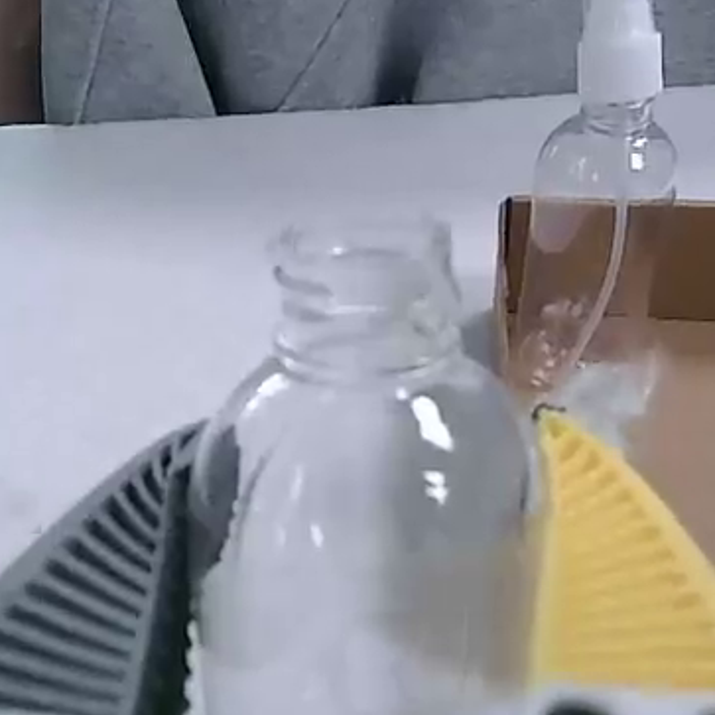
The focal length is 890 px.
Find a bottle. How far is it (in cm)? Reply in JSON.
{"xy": [603, 192], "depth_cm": 26.7}
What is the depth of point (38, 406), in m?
0.320
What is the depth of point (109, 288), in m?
0.366
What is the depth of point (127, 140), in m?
0.454
